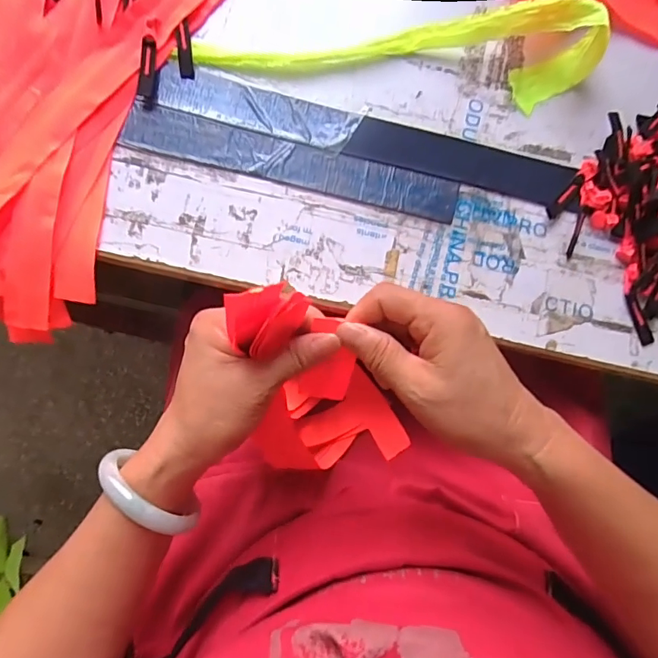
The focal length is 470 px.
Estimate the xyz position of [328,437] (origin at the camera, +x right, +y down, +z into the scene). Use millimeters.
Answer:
(-1, 105, 445)

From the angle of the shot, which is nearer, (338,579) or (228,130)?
(338,579)

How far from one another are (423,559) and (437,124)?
0.348 m

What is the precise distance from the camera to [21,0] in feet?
1.188

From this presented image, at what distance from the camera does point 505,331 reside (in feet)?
1.290

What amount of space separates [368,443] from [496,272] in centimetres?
20.8

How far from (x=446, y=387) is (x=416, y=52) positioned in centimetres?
31.4

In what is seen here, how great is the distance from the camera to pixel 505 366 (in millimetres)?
260

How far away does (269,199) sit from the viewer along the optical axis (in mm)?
388

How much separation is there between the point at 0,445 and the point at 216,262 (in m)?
0.950

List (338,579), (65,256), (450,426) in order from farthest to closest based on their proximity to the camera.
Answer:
1. (65,256)
2. (338,579)
3. (450,426)

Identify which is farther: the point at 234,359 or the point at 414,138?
the point at 414,138

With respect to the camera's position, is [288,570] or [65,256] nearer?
[288,570]

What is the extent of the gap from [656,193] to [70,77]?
0.473 m

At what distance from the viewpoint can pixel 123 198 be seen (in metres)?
0.376

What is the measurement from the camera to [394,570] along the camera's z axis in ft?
1.003

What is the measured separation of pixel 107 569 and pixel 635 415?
92.0 cm

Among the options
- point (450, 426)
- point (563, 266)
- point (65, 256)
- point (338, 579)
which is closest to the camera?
point (450, 426)

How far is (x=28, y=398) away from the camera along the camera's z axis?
3.338 feet

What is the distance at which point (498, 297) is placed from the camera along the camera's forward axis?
0.395 meters

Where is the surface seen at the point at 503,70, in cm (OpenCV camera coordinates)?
(15.2, -22.5, 41.8)

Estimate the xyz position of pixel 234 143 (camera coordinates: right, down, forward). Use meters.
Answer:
(-0.077, -0.151, 0.388)

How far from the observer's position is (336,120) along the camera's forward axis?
39.8 cm
